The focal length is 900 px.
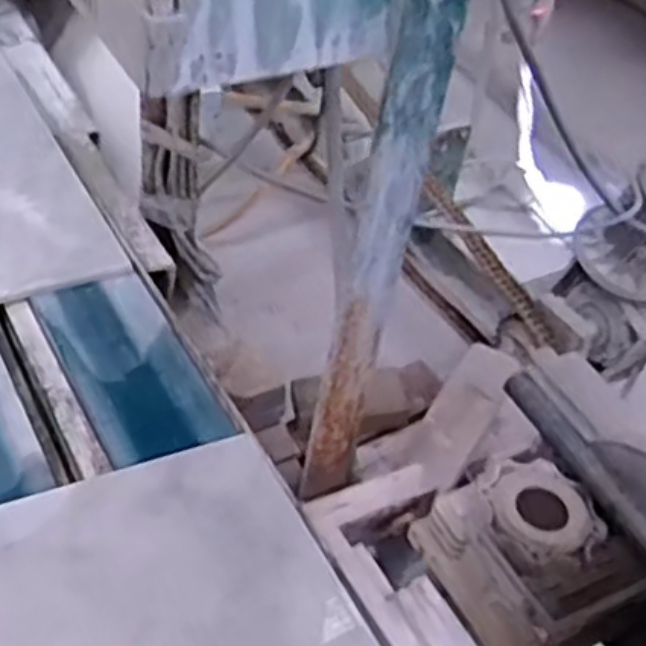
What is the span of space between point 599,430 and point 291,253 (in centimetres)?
93.7

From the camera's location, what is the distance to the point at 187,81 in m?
0.486

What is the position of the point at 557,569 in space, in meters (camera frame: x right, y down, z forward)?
(0.168, 0.179, 0.668)

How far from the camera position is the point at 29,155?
1.012 m

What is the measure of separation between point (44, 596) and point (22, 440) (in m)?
0.165

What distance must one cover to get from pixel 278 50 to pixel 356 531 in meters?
0.456

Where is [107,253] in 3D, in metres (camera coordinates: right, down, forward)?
(-0.229, -0.073, 0.932)

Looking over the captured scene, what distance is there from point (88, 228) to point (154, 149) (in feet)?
0.403

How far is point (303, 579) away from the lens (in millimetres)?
671

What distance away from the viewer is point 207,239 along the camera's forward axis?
2.051 m

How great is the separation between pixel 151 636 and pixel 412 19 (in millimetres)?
438

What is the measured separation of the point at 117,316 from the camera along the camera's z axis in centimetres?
88.3

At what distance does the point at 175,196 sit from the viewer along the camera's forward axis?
1034 mm

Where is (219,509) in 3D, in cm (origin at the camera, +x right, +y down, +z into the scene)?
(-8.4, 14.9, 71.1)

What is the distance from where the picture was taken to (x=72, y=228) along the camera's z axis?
941 millimetres

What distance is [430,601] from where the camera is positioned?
73.6cm

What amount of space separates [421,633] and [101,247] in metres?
0.500

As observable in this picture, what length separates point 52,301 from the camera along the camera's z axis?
87.9 cm
